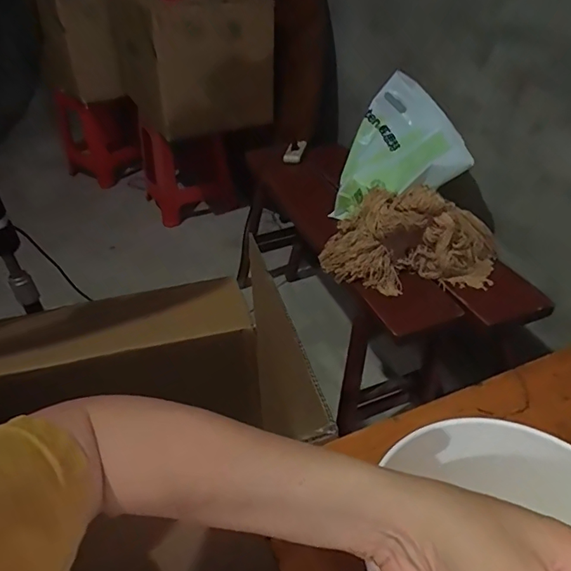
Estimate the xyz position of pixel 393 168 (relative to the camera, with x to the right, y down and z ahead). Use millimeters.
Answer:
(257, -280, 1158)

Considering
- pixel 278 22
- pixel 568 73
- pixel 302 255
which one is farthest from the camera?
pixel 302 255

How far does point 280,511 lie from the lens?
26.5cm

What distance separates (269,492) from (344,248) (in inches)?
31.51

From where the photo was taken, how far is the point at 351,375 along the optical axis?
107.6 centimetres

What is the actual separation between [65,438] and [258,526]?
5.20 inches

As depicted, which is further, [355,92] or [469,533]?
[355,92]

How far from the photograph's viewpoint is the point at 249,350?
1049 millimetres

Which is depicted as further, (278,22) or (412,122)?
(278,22)

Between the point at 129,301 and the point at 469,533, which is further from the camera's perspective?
the point at 129,301

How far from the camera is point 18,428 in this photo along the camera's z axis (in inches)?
11.64

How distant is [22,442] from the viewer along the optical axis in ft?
0.936

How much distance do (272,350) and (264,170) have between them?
668mm

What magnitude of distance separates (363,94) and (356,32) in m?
0.174

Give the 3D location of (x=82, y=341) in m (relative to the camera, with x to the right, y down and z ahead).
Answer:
(-0.425, 0.116, 1.013)

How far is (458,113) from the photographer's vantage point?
1227 mm

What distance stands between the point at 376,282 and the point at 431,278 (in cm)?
11.7

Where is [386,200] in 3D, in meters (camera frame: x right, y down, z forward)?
(0.202, -0.171, 0.971)

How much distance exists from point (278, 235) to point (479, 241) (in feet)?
2.729

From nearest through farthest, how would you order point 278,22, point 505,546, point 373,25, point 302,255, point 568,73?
point 505,546 → point 568,73 → point 373,25 → point 278,22 → point 302,255

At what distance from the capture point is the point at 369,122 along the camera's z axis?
1193 millimetres

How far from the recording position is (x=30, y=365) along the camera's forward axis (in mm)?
974

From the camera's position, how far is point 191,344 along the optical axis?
39.61 inches
